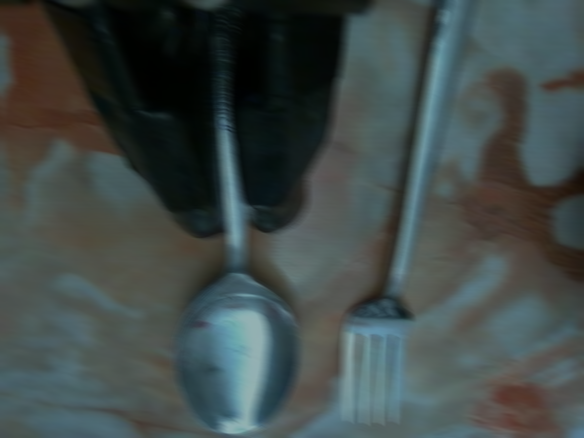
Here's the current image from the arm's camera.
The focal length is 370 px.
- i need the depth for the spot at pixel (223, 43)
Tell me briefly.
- Roughly 76 mm from the viewpoint.
